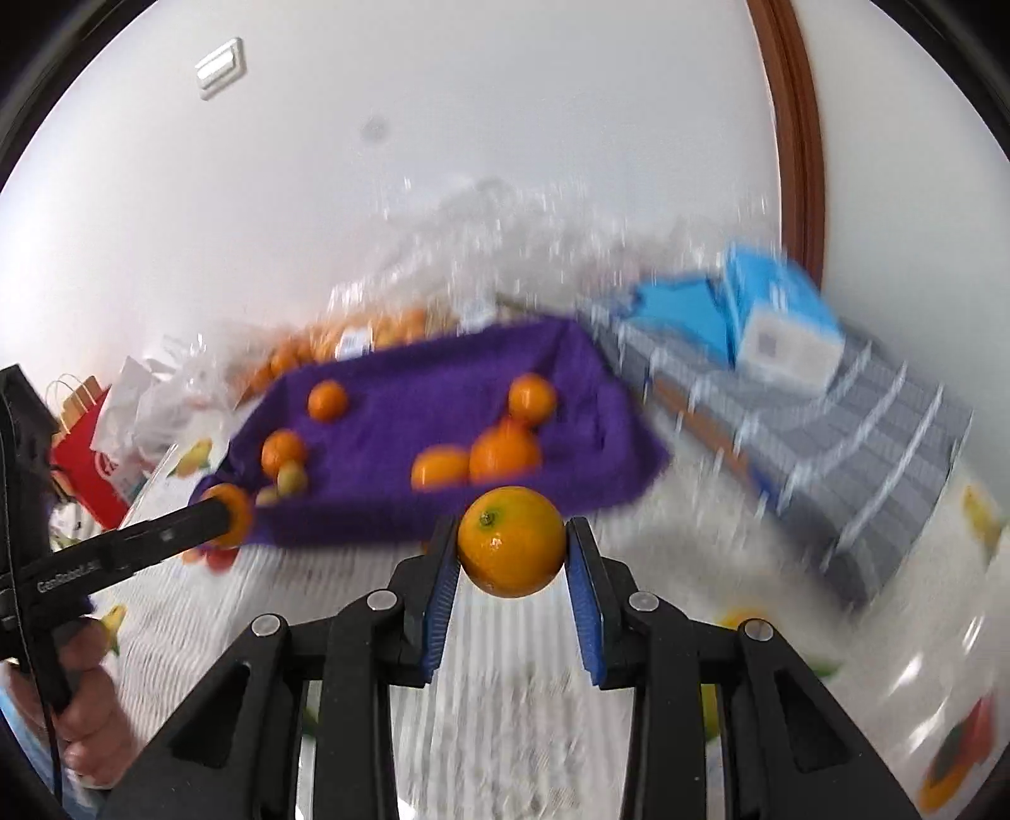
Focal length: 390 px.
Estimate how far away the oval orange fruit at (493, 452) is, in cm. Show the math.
True span ≈ 4.0 cm
Endpoints: (469, 458), (537, 444)
Apparent span = √((537 - 469)² + (458 - 444)²) = 69 px
Distance = focal length × true span / apparent span = 390 × 4.0 / 69 = 22.6 cm
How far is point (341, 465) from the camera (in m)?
0.291
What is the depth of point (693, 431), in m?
0.238
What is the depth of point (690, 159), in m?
0.396
